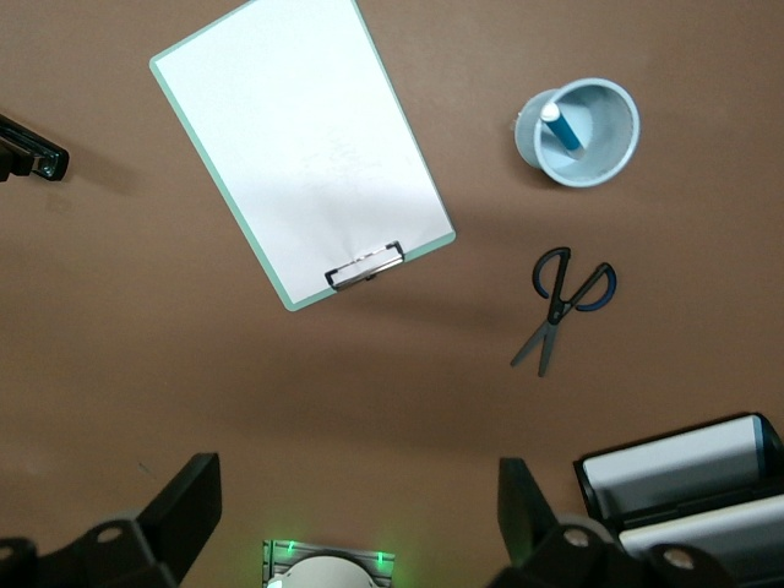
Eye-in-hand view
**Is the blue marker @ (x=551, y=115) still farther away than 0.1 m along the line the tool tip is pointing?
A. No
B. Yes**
B

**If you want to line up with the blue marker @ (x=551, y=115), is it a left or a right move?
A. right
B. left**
A

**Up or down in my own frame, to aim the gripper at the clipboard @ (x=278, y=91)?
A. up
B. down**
A

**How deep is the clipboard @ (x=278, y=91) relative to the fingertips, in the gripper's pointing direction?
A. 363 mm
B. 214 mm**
A

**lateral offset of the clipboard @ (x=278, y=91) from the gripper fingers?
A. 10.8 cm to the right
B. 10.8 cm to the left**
B

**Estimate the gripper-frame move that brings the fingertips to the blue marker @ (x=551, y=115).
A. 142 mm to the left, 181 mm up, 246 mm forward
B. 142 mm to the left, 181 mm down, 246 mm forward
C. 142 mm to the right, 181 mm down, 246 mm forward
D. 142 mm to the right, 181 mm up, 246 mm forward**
D

